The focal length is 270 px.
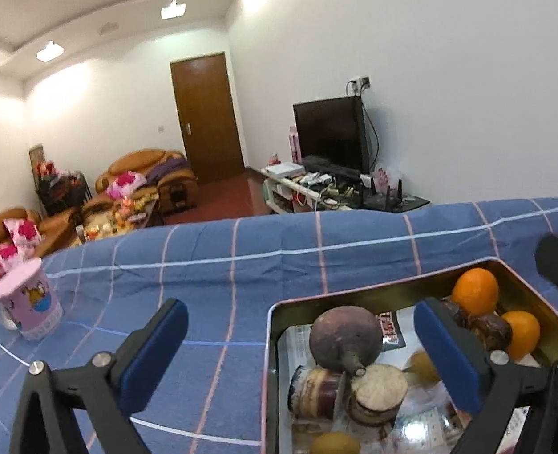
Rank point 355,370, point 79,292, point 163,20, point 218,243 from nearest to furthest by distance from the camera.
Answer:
point 355,370 < point 218,243 < point 79,292 < point 163,20

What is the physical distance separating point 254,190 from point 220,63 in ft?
7.303

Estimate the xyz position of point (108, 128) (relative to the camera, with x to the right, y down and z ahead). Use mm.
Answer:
(-2645, -1474, 3390)

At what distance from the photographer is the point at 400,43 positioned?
1032mm

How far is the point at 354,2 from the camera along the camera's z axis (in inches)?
45.57

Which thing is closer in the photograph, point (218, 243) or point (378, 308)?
point (378, 308)

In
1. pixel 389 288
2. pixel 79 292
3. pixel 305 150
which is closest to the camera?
pixel 389 288

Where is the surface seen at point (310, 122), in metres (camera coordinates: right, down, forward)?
(0.216, -0.730, 1.809)

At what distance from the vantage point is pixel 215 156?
4.230 meters

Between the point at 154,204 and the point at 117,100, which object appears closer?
the point at 154,204

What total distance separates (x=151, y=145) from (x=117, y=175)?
74.9 centimetres

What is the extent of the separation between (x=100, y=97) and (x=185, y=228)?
437.8 centimetres

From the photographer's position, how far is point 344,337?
0.159 m

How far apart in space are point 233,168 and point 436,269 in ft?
14.457

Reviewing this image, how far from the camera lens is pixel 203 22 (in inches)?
133.92

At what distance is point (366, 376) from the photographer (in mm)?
139

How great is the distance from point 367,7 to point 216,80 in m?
3.321

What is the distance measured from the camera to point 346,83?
1545 millimetres

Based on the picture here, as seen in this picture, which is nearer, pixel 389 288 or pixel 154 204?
pixel 389 288

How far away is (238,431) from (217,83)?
4543 mm

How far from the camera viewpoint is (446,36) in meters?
0.776

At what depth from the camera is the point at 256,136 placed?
365.3 centimetres

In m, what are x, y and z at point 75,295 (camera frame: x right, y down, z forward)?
(-0.310, 0.103, 0.318)
